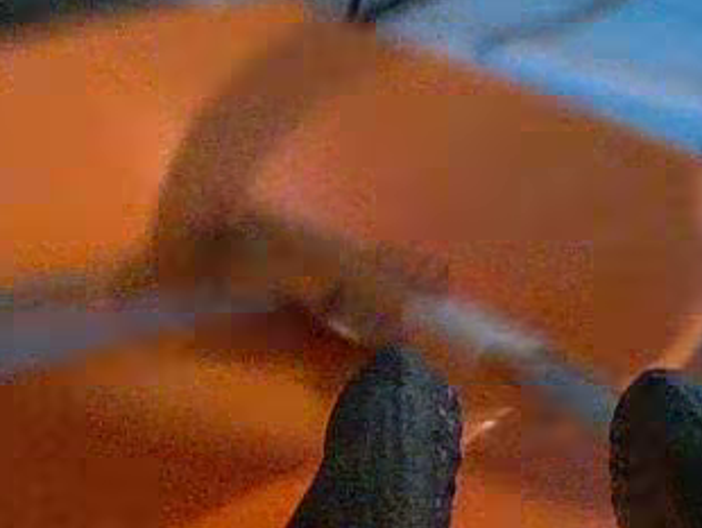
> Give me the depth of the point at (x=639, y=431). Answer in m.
0.09 m
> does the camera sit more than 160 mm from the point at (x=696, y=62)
Yes
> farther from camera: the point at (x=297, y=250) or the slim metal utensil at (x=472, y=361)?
The point at (x=297, y=250)
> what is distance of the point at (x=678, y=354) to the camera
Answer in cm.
20 cm
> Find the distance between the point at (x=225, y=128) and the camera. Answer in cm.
27 cm
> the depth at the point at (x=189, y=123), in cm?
26 cm
